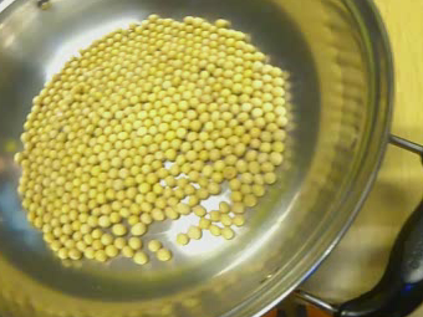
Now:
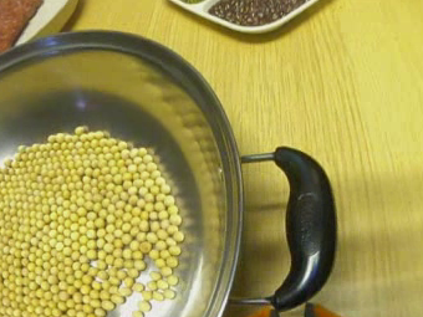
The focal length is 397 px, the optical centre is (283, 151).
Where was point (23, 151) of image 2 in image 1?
[118, 27]
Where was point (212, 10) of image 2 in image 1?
out of view
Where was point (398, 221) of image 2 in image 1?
out of view
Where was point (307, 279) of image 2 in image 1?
moved
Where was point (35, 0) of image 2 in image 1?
out of view
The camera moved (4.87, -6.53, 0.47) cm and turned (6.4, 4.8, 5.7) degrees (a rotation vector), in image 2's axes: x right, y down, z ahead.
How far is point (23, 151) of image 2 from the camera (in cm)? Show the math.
Match in image 1: (118, 27)
Lens distortion: too large to triangulate
Depth: about 24.9 cm
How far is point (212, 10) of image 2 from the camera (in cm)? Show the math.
Match in image 1: out of view, so can't triangulate
Depth: about 33.0 cm
